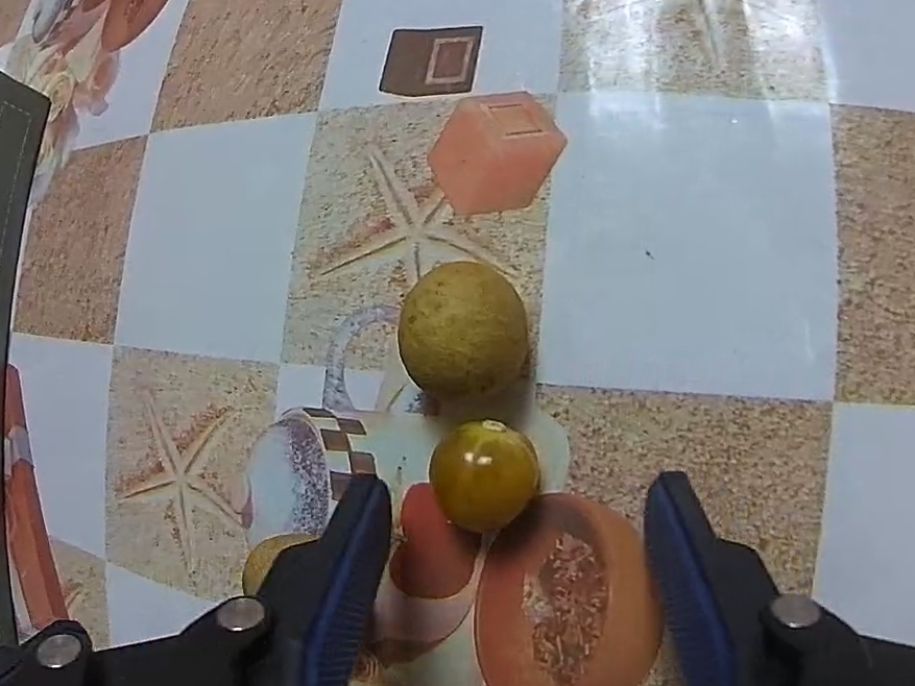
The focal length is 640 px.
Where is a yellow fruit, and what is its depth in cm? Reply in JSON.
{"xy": [464, 339], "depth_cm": 11.5}
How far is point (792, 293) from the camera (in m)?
0.12
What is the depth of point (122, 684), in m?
0.07
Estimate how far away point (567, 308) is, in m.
0.13
